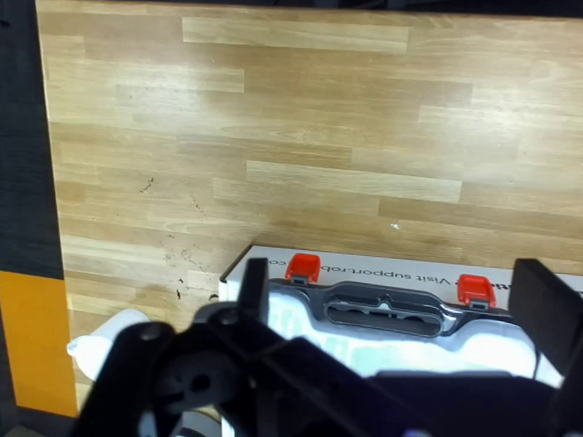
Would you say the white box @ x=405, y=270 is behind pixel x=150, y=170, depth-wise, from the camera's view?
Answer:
no
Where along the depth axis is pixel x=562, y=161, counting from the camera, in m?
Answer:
The depth is 0.482 m.
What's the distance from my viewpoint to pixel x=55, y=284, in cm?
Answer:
Somewhere near 177.9 cm.
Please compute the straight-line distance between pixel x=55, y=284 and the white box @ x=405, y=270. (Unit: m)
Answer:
About 1.655 m apart.
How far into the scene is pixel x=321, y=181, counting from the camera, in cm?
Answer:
It's about 55.2 cm away.
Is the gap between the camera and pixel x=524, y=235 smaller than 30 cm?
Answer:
no
